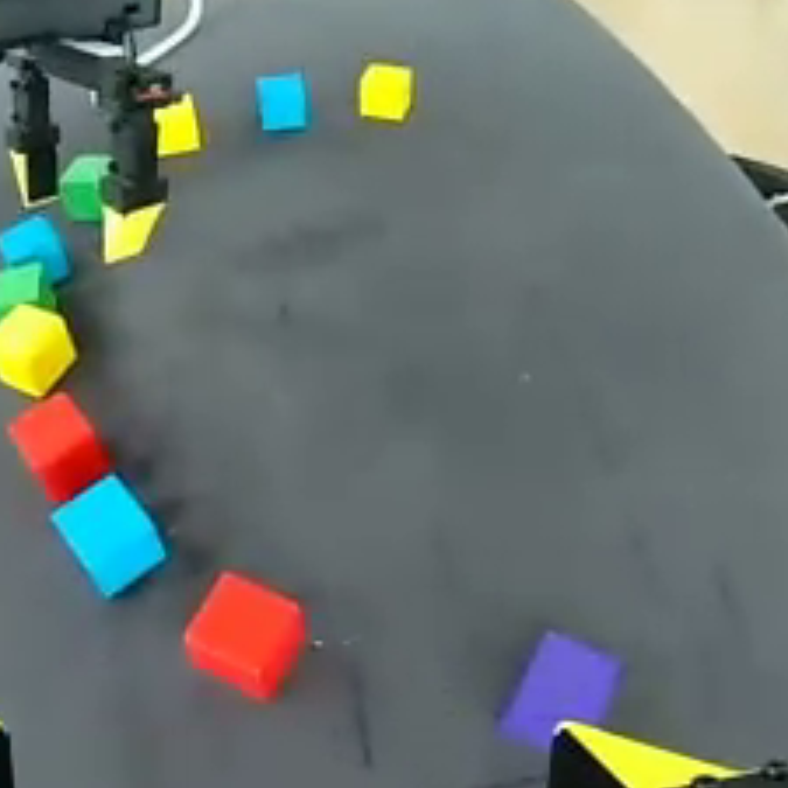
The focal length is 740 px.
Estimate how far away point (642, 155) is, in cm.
45.1
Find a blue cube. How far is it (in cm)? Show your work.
Position in the image: (110, 527)
Edge pixels: (84, 495), (139, 577)
Size in the image = √((139 − 84)² + (577 − 495)²) = 99 px
Physical size ≈ 3.8 cm
Depth = focal length × physical size / size in the image = 740 × 3.8 / 99 = 28.4 cm
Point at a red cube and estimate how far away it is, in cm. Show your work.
Position in the image: (250, 632)
Edge pixels: (224, 677), (270, 590)
Size in the image = √((270 − 224)² + (677 − 590)²) = 98 px
Physical size ≈ 3.4 cm
Depth = focal length × physical size / size in the image = 740 × 3.4 / 98 = 25.7 cm
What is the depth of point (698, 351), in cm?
34.7
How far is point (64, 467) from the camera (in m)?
0.297
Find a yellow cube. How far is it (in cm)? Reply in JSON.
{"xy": [29, 344], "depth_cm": 32.6}
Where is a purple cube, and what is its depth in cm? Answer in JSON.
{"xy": [569, 684], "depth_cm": 22.8}
